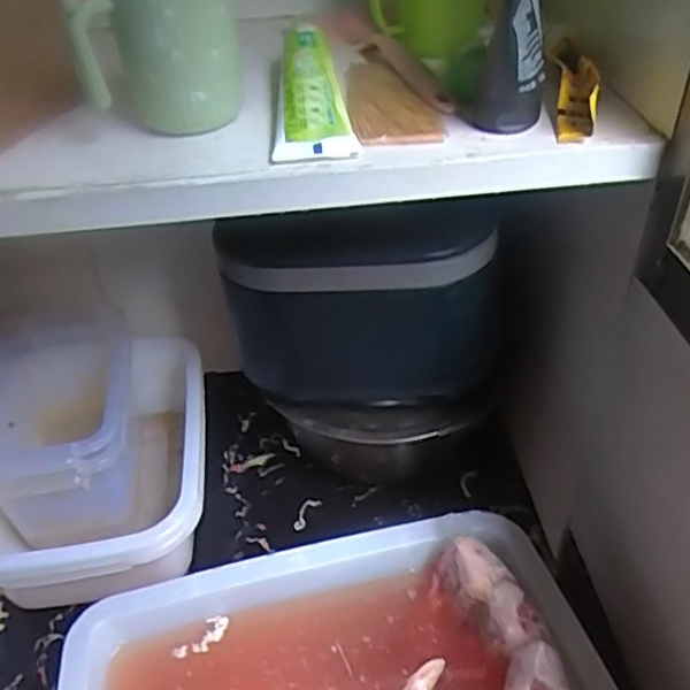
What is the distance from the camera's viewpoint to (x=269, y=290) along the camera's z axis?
22.44 inches

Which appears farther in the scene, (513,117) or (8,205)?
(513,117)

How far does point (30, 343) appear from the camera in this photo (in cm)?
70.0

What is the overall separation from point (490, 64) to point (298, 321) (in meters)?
0.279

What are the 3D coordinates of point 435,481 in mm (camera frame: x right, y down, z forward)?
(98, 149, 743)

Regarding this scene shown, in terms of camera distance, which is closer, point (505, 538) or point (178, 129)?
point (178, 129)

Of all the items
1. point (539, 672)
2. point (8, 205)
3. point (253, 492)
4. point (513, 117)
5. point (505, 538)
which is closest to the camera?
point (8, 205)

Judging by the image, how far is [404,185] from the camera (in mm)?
405

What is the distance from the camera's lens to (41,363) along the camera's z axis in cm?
70.5

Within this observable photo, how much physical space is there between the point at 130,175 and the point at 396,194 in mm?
154

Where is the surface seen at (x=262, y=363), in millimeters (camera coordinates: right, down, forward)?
(-77, 18, 639)

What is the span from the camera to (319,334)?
608mm

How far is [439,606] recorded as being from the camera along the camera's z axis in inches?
21.98

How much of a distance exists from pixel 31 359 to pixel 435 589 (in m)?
0.461

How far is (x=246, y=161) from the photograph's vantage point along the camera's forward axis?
15.36 inches

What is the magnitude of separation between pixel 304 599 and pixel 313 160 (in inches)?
14.17

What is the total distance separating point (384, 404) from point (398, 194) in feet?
0.942

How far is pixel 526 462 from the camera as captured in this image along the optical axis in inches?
26.71

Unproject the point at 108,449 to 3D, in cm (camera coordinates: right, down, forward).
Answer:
(-21.1, 9.3, 60.8)

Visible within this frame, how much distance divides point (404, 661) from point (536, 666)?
103mm

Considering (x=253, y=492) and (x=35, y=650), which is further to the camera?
(x=253, y=492)

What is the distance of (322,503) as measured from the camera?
744 millimetres

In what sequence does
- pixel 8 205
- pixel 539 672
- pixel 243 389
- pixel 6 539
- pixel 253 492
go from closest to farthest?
1. pixel 8 205
2. pixel 539 672
3. pixel 6 539
4. pixel 253 492
5. pixel 243 389
